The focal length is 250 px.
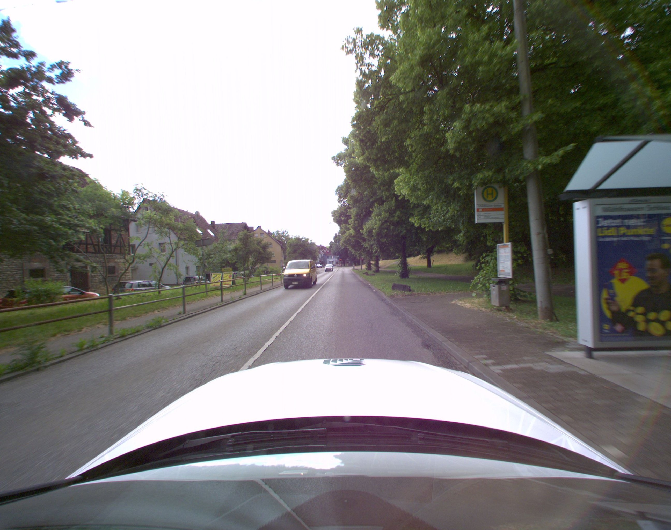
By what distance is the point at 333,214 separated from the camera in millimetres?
33389

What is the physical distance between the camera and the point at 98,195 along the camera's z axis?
33.2 feet

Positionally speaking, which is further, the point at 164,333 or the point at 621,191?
the point at 164,333

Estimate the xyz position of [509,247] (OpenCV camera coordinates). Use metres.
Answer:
(5.29, -0.51, 7.84)

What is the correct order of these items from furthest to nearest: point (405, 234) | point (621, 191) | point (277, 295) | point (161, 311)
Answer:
point (405, 234)
point (277, 295)
point (161, 311)
point (621, 191)

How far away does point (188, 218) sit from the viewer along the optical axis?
1247 centimetres

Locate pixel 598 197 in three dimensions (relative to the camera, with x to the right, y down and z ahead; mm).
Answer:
(3587, -905, 3483)

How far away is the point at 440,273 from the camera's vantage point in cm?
2645

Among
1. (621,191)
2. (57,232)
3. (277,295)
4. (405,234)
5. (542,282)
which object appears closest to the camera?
(621,191)

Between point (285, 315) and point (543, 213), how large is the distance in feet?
22.9

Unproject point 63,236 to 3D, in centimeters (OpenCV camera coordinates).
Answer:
(-742, -72, 674)

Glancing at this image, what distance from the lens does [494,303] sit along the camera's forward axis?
263 inches

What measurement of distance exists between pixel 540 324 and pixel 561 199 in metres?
2.87

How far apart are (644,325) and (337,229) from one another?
28.3 meters

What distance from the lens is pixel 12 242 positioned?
697 cm

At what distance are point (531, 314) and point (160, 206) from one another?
46.1 feet

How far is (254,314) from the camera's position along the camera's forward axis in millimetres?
8132

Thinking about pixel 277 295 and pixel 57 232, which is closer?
pixel 57 232

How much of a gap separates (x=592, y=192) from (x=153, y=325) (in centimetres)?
922

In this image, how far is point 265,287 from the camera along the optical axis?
17299mm

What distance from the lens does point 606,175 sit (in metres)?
3.19

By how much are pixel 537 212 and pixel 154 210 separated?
44.4 feet

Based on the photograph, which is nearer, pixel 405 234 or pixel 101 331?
pixel 101 331
